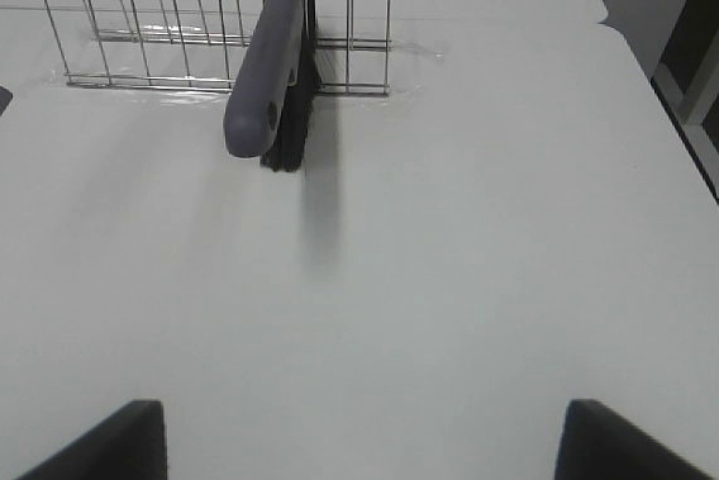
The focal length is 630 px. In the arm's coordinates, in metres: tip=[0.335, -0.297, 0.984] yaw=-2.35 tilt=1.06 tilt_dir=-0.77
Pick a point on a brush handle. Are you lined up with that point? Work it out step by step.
Brush handle: at (268, 69)
Going straight down, the gripper lands: below the image
Error right in the image ≈ -0.055 m
Error up in the image ≈ 0.305 m
Image right, in the arm's axes = (cos(yaw), sin(yaw)) = (cos(-2.35), sin(-2.35)) = (-0.703, -0.711)
Image up, in the arm's axes = (-sin(yaw), cos(yaw)) = (0.711, -0.703)
Move = error right × image right + error up × image up = -0.055 × (-0.703, -0.711) + 0.305 × (0.711, -0.703) = (0.256, -0.175) m
New position = tip + move = (0.335, -0.297) + (0.256, -0.175) = (0.591, -0.472) m
Distance to move = √(0.256² + (-0.175)²) = 0.310 m
Lined up (within 0.02 m)? 0.310 ≥ 0.02, so no
